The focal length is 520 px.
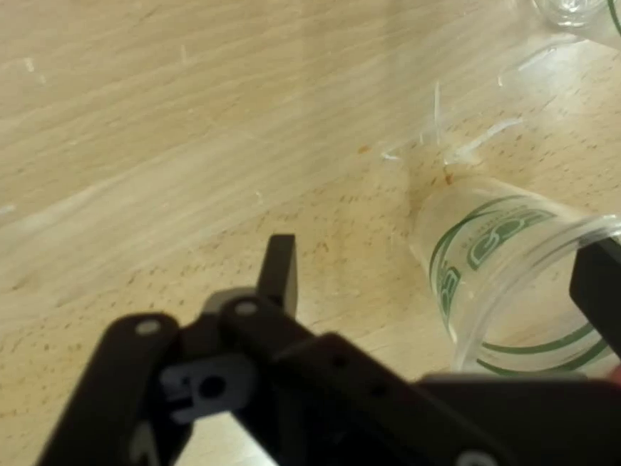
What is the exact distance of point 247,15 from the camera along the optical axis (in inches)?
9.00

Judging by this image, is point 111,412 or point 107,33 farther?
point 107,33

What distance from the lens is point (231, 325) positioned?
0.110m

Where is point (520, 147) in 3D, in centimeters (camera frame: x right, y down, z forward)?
(10.4, -4.2, 25.3)

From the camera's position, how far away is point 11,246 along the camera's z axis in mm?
247

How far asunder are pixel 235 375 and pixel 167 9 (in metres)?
0.172

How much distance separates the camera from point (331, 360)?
0.295 feet

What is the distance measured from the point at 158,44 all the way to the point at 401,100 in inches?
4.31

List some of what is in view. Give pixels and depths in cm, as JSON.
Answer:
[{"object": "toy-side cup", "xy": [498, 244], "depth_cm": 18.4}]

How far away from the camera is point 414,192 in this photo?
255mm

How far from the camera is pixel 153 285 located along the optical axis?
25.7 centimetres

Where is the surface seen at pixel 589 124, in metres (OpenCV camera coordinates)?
(0.139, -0.054, 0.252)

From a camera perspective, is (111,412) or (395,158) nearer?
(111,412)

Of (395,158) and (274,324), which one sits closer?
(274,324)

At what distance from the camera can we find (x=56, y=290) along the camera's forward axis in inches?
10.01

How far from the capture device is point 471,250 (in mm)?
195

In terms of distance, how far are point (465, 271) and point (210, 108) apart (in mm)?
131

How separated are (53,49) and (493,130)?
0.650 ft
